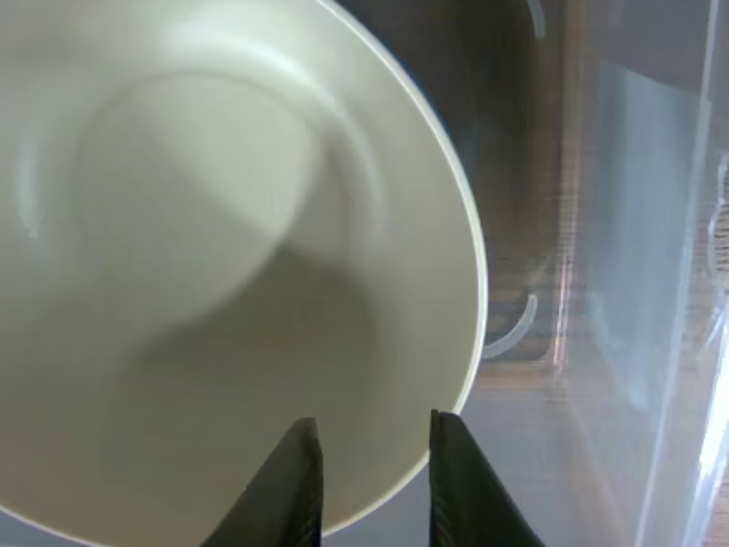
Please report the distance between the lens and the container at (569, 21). Around 182 mm.
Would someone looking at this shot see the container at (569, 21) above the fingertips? Yes.
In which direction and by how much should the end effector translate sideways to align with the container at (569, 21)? Something like 64 mm to the right.
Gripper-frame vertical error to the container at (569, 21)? Just 55 mm up.
